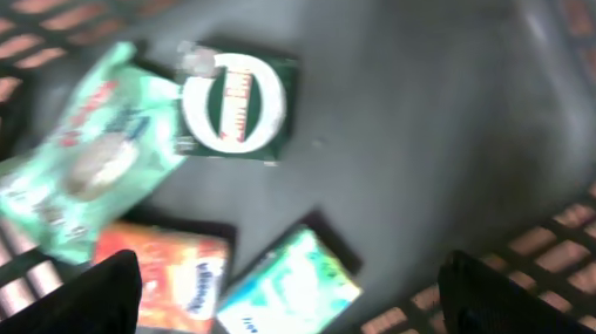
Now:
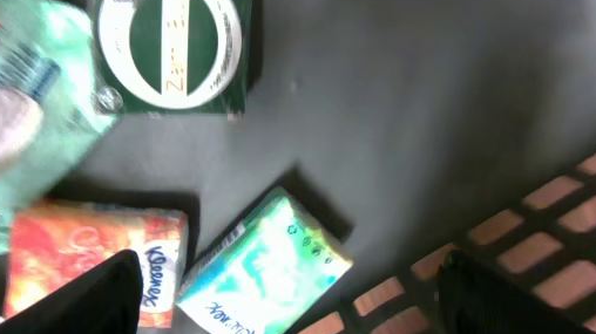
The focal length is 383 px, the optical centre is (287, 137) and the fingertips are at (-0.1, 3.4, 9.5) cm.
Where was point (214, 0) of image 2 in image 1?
[265, 80]
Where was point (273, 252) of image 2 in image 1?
[297, 273]
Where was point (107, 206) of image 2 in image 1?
[168, 229]
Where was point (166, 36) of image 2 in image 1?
[227, 102]
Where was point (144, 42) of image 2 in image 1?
[212, 105]
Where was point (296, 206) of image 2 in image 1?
[316, 238]
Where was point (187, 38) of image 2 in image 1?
[245, 103]
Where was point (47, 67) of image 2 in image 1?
[141, 120]
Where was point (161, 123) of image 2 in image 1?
[215, 166]
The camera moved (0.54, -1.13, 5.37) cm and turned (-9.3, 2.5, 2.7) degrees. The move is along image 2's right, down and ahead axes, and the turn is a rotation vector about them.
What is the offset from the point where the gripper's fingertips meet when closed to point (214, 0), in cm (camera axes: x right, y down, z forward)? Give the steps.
Same point in image 1: (265, 80)
Lens distortion: small
With the camera's turn undone = (265, 80) rotated by (9.3, -2.5, -2.7) degrees = (243, 16)
Parallax in x = 243 − 214 = 29 px
Pixels from centre = 243 − 287 = -44 px
Depth = (focal length × move right − pixels from centre × move ahead) / parallax = (383 × 0.54 − (-44) × 5.37) / 29 = (206.82 − (-236.28)) / 29 = 443.1 / 29 = 15.3 cm
Right of the camera = (x − centre x) × depth / focal length = (214 − 287) × 15.3 / 383 = -2.9 cm
Down from the camera = (y − centre y) × depth / focal length = (0 − 137) × 15.3 / 383 = -5.5 cm
From the fingertips = (right, down, depth) − fingertips = (-2.9, -5.5, 15.3) − (-0.1, 3.4, 9.5) = (-2.8, -8.9, 5.8) cm
If I closed now, would that point be between the fingertips? no
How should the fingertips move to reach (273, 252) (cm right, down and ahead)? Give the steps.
Same point in image 1: (297, 273)
Lens distortion: small
With the camera's turn undone = (297, 273) rotated by (9.3, -2.5, -2.7) degrees = (285, 206)
Parallax in y = 206 − 252 = -46 px
Pixels from centre = 206 − 137 = 69 px
Depth = (focal length × move down − pixels from centre × move ahead) / parallax = (383 × (-1.13) − 69 × 5.37) / (-46) = (-432.79 − 370.53) / (-46) = -803.32 / (-46) = 17.5 cm
Right of the camera = (x − centre x) × depth / focal length = (273 − 287) × 17.5 / 383 = -0.6 cm
Down from the camera = (y − centre y) × depth / focal length = (252 − 137) × 17.5 / 383 = 5.3 cm
From the fingertips = (right, down, depth) − fingertips = (-0.6, 5.3, 17.5) − (-0.1, 3.4, 9.5) = (-0.5, 1.9, 8.0) cm
If I closed now, would that point be between the fingertips? no
